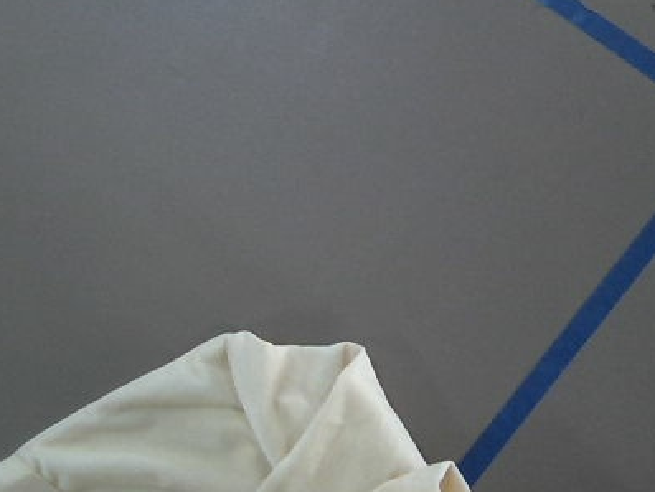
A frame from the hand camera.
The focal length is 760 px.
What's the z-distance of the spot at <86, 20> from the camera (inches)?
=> Approximately 13.9 in.
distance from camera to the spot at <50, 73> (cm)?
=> Approximately 35.3 cm.
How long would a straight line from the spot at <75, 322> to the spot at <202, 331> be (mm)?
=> Approximately 58 mm.
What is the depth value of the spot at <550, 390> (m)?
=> Approximately 0.310 m.
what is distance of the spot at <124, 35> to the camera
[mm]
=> Approximately 349 mm.
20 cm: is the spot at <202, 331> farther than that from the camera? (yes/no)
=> Yes.
